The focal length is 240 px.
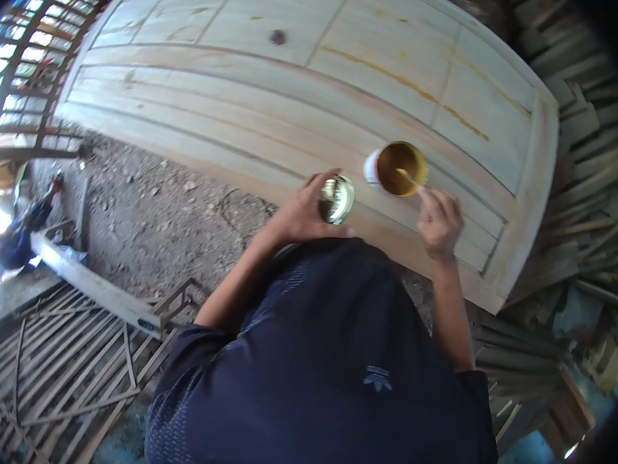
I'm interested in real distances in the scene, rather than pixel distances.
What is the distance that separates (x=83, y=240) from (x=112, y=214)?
2.059 ft

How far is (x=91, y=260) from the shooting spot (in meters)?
1.59

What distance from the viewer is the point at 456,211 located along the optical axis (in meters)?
0.35

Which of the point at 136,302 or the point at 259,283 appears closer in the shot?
the point at 259,283

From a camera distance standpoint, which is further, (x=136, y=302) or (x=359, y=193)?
(x=136, y=302)

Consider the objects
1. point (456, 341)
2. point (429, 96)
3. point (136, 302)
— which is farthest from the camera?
point (136, 302)

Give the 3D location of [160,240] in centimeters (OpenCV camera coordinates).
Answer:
(-107.1, 5.2, 147.3)

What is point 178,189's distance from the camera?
1.37 meters

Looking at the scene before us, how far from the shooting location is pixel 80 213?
4.788ft

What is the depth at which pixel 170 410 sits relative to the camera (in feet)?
0.49

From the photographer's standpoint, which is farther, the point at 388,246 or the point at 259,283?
the point at 388,246

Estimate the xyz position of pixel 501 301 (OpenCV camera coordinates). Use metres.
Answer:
(0.624, 0.215, 0.551)

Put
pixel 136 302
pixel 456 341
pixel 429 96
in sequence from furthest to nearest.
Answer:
pixel 136 302
pixel 429 96
pixel 456 341

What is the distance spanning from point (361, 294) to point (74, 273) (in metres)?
2.03

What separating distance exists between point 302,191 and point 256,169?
0.18 meters

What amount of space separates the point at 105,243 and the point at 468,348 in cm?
242.6

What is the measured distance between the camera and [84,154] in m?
1.26

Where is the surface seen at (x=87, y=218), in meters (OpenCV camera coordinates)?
(-2.051, -0.151, 1.486)

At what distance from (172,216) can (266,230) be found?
4.478 feet

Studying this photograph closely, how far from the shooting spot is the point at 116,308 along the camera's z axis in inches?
41.08

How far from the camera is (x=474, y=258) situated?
0.54m

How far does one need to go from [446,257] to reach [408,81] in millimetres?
417

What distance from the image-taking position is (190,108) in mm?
492
